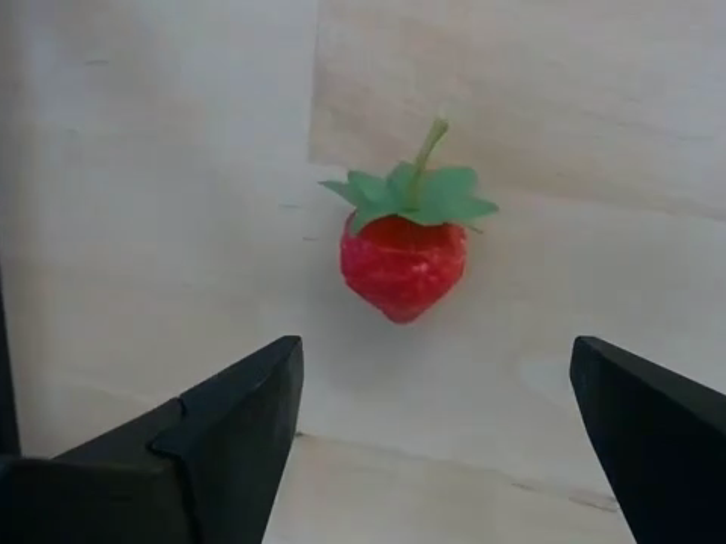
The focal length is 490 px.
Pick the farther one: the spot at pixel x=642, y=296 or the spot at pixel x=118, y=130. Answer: It's the spot at pixel x=118, y=130.
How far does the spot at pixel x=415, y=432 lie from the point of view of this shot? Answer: 0.16 m from the camera.
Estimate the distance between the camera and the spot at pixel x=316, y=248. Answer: 0.14 m.
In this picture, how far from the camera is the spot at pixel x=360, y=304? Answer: Approximately 0.15 m.
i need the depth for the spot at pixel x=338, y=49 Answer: 0.13 m.
